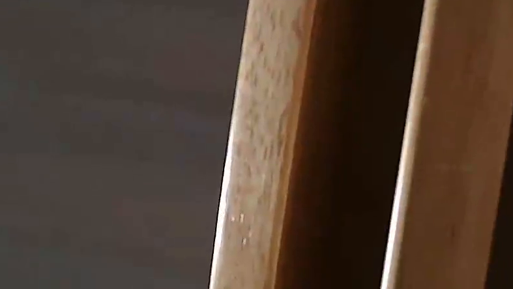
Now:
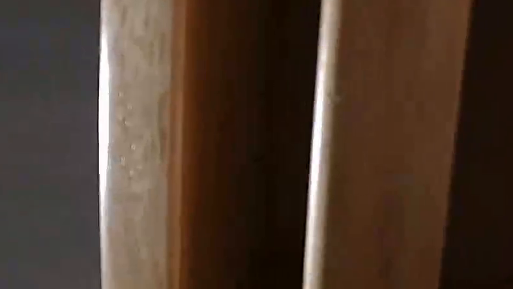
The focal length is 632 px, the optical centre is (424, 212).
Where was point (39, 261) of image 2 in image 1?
out of view
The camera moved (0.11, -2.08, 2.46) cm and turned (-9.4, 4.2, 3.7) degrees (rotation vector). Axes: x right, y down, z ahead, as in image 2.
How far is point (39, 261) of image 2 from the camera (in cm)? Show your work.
In image 1: out of view, so can't triangulate
Depth ~ 90.6 cm
